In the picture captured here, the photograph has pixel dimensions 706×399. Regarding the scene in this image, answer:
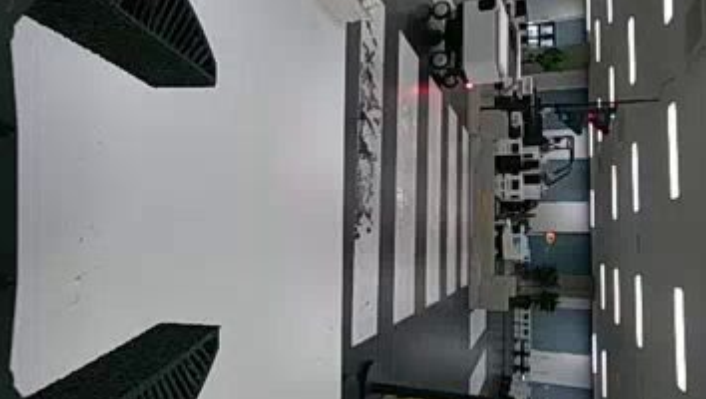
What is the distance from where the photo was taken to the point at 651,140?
646.9cm

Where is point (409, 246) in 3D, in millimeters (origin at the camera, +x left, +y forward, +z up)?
(-473, 3555, -388)

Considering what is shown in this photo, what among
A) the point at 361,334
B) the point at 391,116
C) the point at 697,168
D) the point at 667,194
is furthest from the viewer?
the point at 667,194

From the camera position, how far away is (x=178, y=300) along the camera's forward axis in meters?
0.359

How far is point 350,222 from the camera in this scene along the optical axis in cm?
247.4

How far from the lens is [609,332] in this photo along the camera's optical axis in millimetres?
10096

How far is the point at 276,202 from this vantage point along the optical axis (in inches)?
19.10

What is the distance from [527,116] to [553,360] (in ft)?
25.304

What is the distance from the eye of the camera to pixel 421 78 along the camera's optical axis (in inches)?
156.33

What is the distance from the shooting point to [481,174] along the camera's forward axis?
7053 mm

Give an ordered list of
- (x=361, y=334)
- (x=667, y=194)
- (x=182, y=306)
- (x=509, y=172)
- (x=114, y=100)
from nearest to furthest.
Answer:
1. (x=114, y=100)
2. (x=182, y=306)
3. (x=361, y=334)
4. (x=667, y=194)
5. (x=509, y=172)

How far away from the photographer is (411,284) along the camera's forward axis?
3.586 m

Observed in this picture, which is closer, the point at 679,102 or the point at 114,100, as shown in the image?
the point at 114,100

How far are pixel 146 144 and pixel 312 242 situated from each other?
0.262 metres

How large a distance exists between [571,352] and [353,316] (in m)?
12.430

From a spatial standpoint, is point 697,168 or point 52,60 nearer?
point 52,60

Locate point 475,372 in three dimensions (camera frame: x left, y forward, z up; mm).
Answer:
(-2001, 6898, -2814)

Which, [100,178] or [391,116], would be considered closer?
[100,178]

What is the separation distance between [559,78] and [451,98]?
9.278 meters

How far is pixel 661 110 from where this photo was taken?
19.422 ft

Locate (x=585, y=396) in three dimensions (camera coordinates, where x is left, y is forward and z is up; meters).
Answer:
(-6.723, 12.000, -5.696)

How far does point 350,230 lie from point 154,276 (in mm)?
2140

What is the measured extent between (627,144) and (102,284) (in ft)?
32.107
